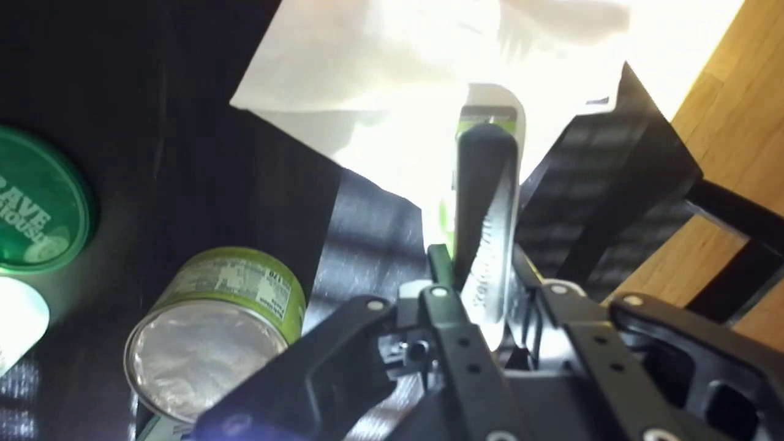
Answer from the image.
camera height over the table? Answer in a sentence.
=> It's 255 mm up.
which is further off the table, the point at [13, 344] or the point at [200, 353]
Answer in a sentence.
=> The point at [200, 353] is higher.
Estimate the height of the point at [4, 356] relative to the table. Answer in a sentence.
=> Its height is 43 mm.
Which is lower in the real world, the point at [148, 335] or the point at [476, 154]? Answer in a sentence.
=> It's the point at [148, 335].
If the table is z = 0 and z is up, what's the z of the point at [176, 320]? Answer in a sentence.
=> It's 62 mm up.
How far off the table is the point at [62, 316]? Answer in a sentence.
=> It's 0 mm up.
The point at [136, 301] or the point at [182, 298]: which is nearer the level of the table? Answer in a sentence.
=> It's the point at [136, 301].
